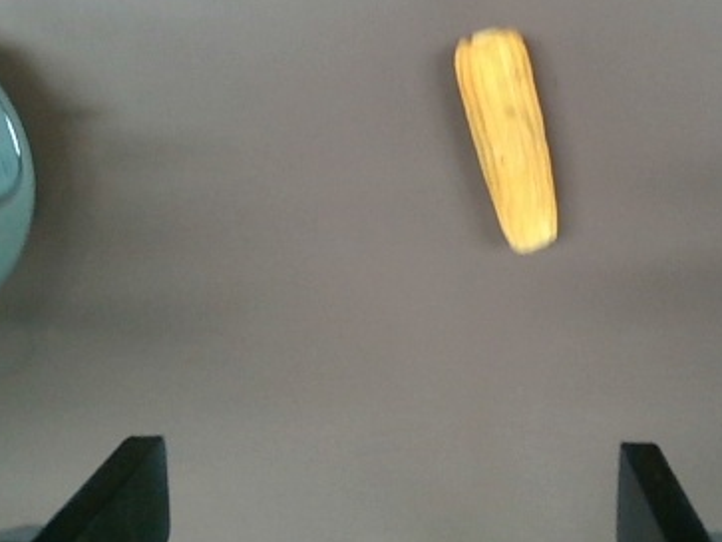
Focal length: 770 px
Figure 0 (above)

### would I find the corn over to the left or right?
right

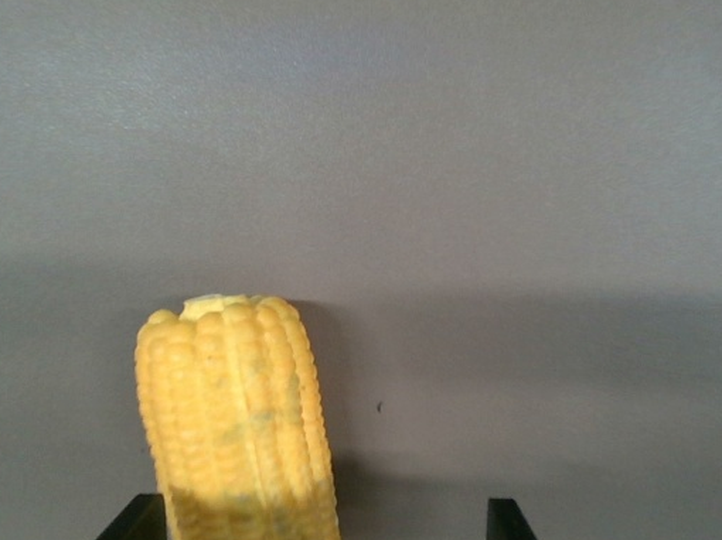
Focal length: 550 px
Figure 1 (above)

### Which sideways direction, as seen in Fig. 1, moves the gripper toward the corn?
left

